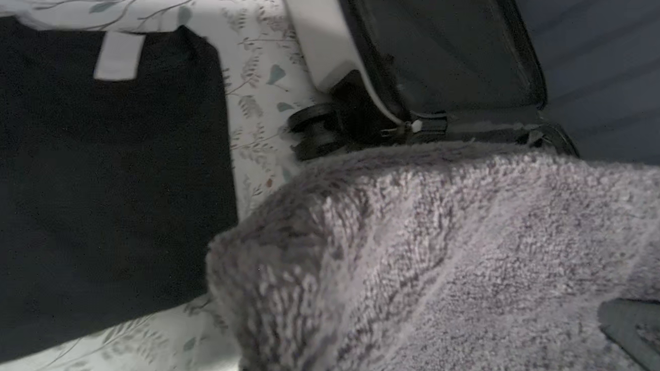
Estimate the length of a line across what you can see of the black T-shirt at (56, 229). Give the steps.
Physical span ~ 22.7 cm
Edge pixels: (39, 31), (66, 341)
Apparent span = sqrt((66 - 39)**2 + (341 - 31)**2) = 311 px
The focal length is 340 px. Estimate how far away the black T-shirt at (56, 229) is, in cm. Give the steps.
Depth = focal length * physical span / apparent span = 340 * 22.7 / 311 = 24.8 cm
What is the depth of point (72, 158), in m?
0.267
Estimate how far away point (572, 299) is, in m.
0.171
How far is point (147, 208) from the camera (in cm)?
28.5
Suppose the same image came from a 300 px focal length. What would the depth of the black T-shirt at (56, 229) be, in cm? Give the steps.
Depth = focal length * physical span / apparent span = 300 * 22.7 / 311 = 21.9 cm
